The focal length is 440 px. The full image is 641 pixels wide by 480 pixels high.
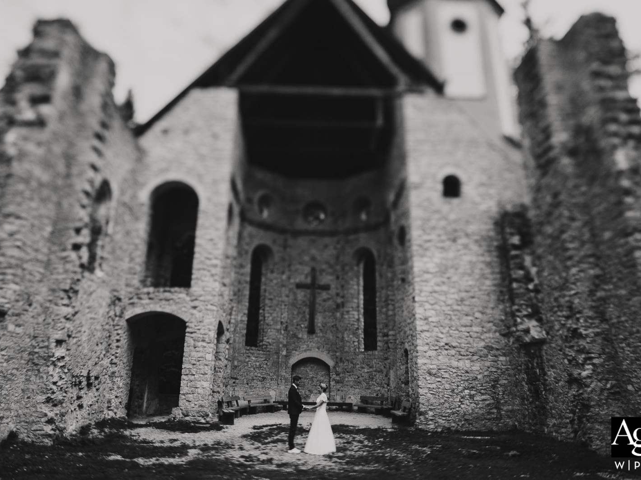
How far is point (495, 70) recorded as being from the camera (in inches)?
872

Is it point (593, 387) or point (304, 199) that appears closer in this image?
point (593, 387)

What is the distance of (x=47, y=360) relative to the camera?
8.13 m

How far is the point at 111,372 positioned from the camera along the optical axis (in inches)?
413

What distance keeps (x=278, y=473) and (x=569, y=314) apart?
246 inches

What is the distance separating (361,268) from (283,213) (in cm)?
384

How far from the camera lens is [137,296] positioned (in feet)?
36.9

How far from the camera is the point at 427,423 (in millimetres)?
10453

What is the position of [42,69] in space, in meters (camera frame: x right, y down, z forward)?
(-5.72, -3.50, 8.94)

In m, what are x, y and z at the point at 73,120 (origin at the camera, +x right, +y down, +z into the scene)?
(-5.41, -2.62, 9.53)

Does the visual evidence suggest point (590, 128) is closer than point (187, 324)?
Yes

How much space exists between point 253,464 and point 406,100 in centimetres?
1128

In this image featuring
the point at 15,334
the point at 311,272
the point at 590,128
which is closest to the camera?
the point at 15,334

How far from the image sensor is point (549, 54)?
409 inches

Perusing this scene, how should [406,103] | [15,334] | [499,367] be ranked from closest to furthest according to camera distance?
[15,334], [499,367], [406,103]

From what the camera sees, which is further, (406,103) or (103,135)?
(406,103)

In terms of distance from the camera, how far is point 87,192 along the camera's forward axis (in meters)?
9.49

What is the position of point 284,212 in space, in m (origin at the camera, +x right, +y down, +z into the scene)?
(-1.48, -1.11, 17.83)

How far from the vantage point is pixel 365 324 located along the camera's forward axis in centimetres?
1629

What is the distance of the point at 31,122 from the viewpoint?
8.51m

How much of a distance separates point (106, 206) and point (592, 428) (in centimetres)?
1125

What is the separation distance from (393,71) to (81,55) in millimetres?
9039

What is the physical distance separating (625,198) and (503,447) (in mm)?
5140
